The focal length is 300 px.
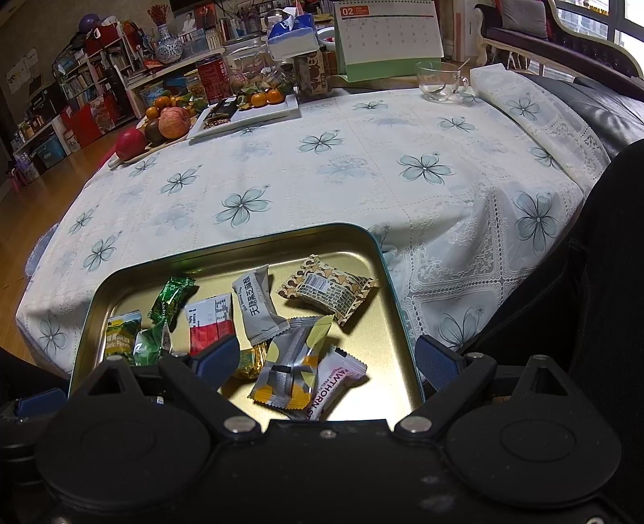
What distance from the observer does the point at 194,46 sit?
2.001 metres

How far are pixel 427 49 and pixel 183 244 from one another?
0.683 m

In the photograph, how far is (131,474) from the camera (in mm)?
35

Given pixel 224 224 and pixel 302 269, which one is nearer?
pixel 302 269

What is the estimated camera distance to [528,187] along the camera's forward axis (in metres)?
0.321

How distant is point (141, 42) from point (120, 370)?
3.256 meters

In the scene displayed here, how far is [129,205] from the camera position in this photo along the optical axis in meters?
0.443

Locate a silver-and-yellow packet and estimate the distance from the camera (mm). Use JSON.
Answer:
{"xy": [292, 367], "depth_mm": 197}

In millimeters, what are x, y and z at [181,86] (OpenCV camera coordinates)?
(-1268, -1521, 2006)

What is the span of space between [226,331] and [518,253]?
32.4 centimetres

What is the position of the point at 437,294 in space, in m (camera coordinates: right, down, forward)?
(0.109, 0.029, 0.292)

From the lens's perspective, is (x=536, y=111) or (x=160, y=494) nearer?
(x=160, y=494)

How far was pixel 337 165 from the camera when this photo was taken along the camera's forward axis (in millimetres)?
413

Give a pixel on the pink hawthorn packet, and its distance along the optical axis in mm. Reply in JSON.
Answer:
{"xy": [342, 383], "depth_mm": 197}

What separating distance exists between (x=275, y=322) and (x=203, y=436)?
0.182 metres

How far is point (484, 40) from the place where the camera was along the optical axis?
1679 mm

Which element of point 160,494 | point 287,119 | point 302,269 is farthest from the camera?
point 287,119

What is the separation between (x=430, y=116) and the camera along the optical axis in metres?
0.503

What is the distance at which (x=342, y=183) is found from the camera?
0.382 meters
